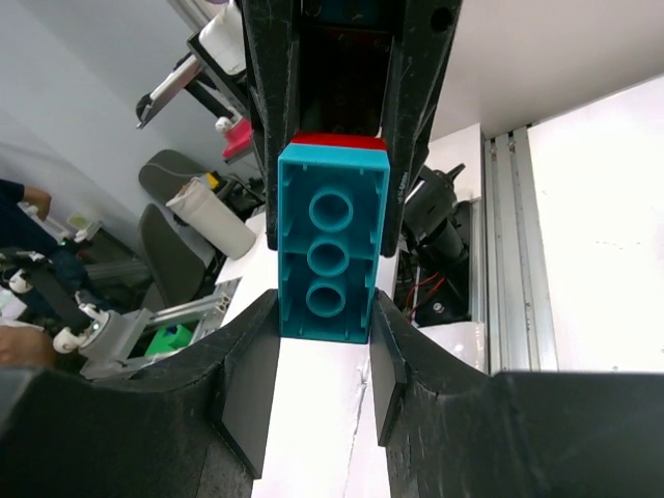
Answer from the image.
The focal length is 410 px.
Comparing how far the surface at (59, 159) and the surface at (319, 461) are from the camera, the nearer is the surface at (319, 461).
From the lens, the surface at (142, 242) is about 1.7 metres away.
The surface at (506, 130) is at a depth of 0.7 metres.
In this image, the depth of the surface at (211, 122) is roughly 2.6 metres.
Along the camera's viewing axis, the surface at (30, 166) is 2.4 metres out.
